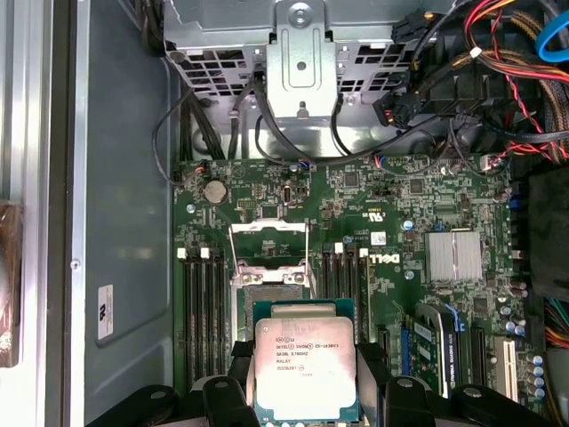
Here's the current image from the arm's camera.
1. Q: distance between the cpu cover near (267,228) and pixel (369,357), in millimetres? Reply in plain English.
About 198 millimeters apart.
